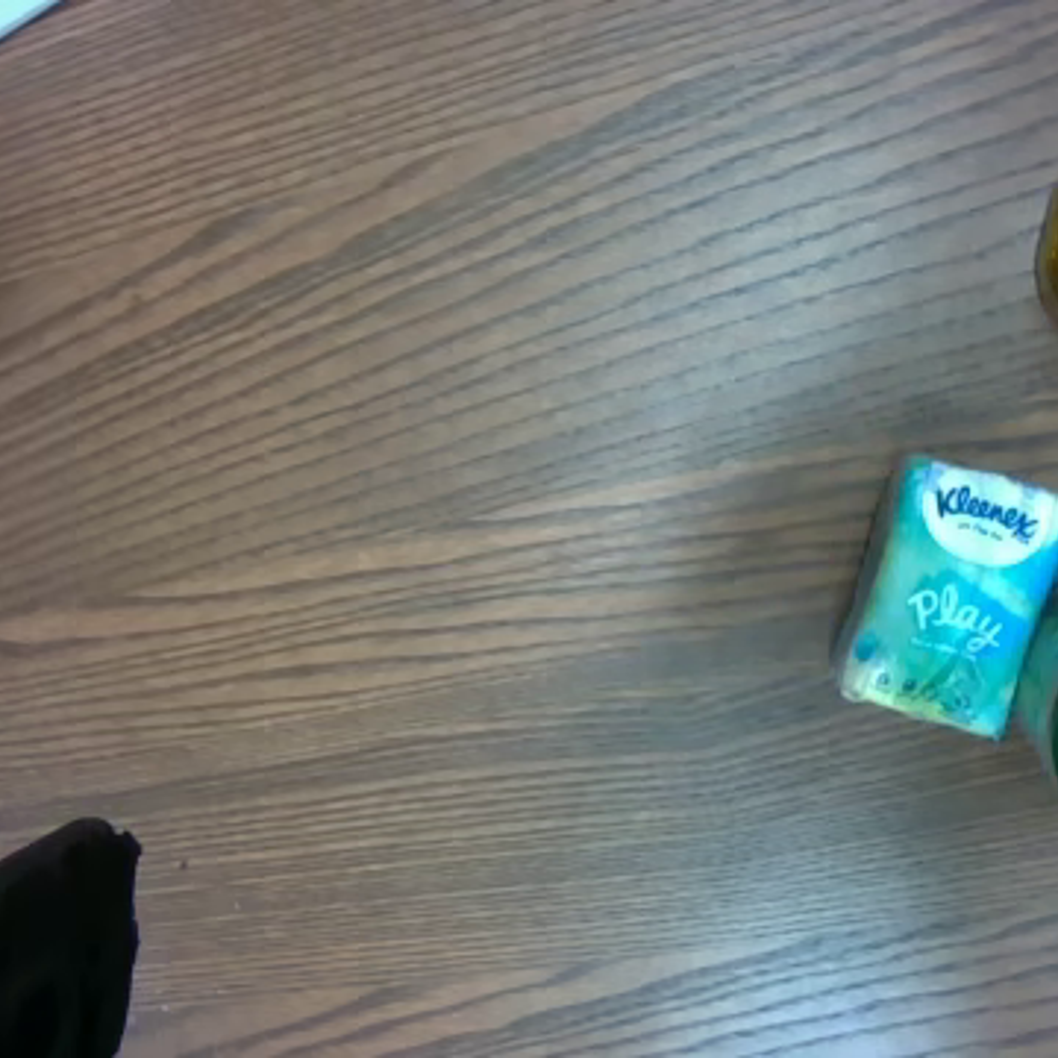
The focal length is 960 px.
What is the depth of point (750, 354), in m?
0.300
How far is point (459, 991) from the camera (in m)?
0.345
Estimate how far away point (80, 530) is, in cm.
34.9
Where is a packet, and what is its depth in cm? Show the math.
Pixel: (971, 539)
Edge pixels: (917, 714), (993, 473)
Size in pixels = sqrt((993 - 917)^2 + (714 - 473)^2) = 253 px
Actual size: about 7.3 cm
Distance = focal length * actual size / size in pixels = 960 * 7.3 / 253 = 27.7 cm
